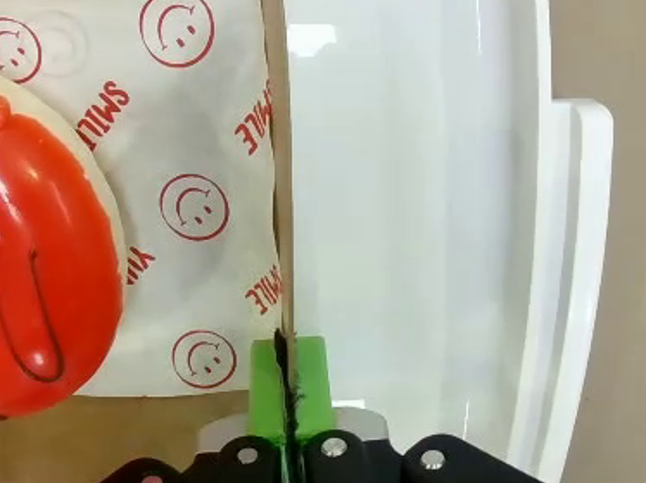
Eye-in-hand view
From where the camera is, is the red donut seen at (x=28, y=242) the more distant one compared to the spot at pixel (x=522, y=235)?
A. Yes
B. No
B.

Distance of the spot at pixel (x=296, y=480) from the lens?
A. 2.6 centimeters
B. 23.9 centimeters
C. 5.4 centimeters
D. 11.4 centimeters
D.

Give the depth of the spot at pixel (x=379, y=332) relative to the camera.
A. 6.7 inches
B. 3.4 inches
A.

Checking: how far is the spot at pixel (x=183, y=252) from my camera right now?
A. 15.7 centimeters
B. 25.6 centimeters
A.

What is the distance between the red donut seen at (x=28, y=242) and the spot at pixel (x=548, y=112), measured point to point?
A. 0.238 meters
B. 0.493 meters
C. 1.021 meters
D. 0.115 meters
D.

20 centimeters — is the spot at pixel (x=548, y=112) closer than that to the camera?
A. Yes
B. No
A.

